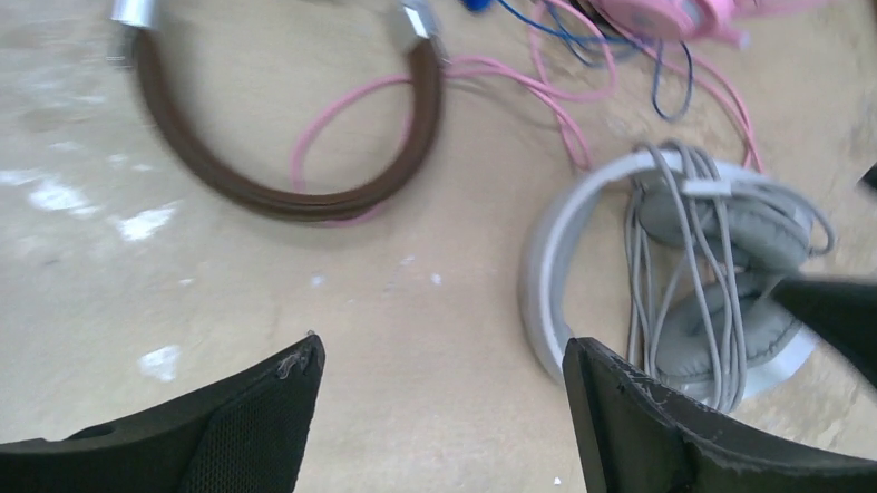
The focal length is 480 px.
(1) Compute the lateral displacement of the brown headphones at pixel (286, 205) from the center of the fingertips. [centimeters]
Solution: Left 8.7 centimeters
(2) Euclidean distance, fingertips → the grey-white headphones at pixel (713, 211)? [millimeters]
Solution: About 212 millimeters
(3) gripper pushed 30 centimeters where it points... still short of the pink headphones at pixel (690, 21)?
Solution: Nope
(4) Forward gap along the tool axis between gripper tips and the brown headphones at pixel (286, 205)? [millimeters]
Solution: About 98 millimeters
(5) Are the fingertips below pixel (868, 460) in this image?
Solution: Nope
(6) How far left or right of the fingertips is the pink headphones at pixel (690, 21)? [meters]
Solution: Right 0.142 meters
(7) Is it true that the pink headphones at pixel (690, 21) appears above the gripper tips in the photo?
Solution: Yep
